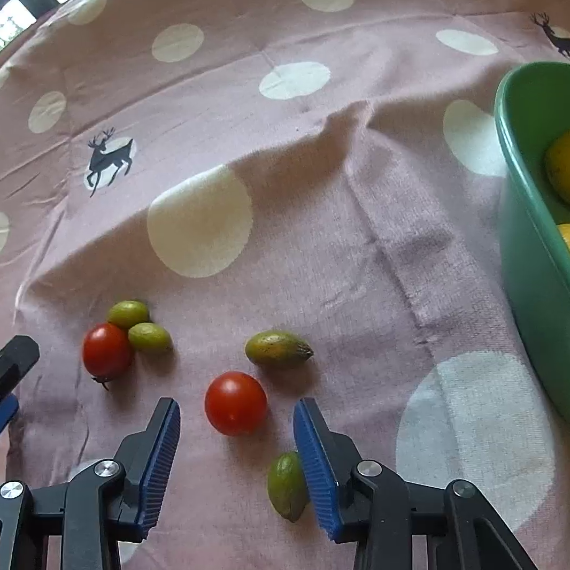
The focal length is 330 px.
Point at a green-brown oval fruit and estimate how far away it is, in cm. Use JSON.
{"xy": [277, 349], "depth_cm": 14.2}
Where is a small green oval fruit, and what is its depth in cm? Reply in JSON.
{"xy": [285, 485], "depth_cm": 11.8}
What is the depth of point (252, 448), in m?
0.145
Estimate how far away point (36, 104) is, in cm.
33.0
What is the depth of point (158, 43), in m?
0.295
